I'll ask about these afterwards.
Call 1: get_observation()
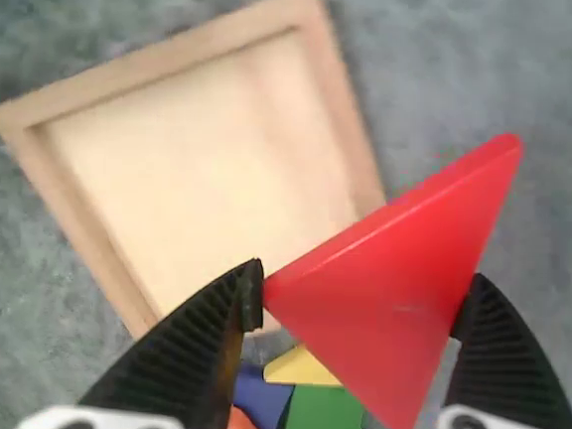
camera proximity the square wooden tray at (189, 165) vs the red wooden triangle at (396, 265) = red wooden triangle
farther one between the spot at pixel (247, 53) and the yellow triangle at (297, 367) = yellow triangle at (297, 367)
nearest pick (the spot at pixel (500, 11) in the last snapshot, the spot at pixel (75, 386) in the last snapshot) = spot at pixel (500, 11) in the last snapshot
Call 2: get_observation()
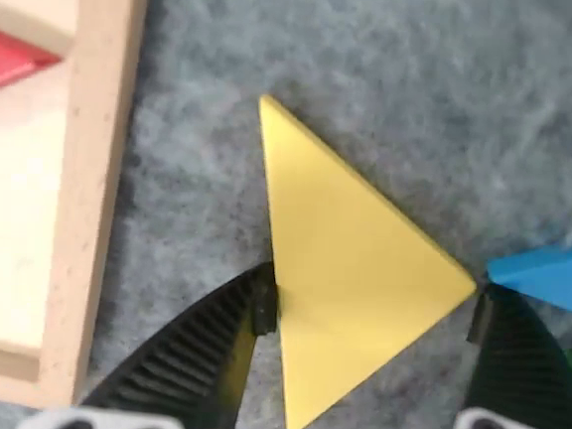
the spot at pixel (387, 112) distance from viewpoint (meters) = 0.101
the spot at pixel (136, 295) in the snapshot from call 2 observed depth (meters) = 0.127
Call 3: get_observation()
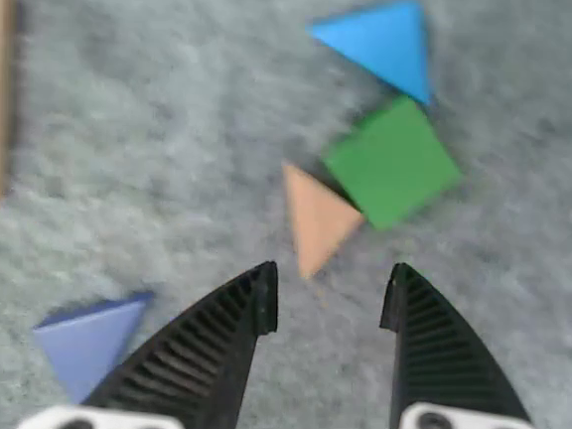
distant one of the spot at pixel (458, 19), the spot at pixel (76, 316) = spot at pixel (76, 316)
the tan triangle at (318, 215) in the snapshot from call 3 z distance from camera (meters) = 0.165
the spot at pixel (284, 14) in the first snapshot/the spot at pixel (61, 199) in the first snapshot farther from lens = spot at pixel (61, 199) in the first snapshot
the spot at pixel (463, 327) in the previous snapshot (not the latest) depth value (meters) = 0.126
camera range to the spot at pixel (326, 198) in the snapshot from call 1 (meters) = 0.184
